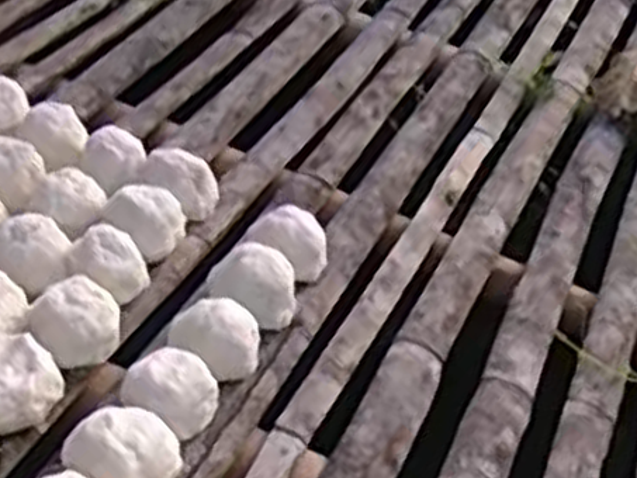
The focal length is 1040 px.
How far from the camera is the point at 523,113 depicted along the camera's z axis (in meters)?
1.261

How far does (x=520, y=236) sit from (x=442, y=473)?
349 millimetres

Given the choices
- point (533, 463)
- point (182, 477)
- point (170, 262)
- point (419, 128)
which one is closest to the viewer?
point (182, 477)

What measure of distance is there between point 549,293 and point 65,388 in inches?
18.81

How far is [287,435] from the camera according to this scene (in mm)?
821

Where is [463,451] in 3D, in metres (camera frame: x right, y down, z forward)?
(0.115, 0.170, 0.838)

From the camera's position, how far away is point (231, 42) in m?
1.257

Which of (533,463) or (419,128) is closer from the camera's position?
(533,463)

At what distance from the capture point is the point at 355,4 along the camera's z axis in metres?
1.388

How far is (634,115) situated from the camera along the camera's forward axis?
4.183ft

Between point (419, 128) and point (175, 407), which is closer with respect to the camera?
point (175, 407)

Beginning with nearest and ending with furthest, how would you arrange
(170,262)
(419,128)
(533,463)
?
(533,463)
(170,262)
(419,128)

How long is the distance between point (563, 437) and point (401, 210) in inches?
12.05

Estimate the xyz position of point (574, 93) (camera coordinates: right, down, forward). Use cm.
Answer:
(31.7, -18.1, 130.4)

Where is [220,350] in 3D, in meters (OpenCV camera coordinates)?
(-0.079, 0.090, 0.833)

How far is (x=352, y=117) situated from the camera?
118.3 centimetres

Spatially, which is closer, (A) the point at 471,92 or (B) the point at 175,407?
(B) the point at 175,407

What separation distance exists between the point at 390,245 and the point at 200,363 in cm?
30.1

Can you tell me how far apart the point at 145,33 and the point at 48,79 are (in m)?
0.157

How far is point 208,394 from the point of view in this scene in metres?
0.793

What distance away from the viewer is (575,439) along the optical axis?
878mm

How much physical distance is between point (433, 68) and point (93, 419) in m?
0.724

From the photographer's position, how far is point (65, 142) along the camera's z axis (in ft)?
3.209
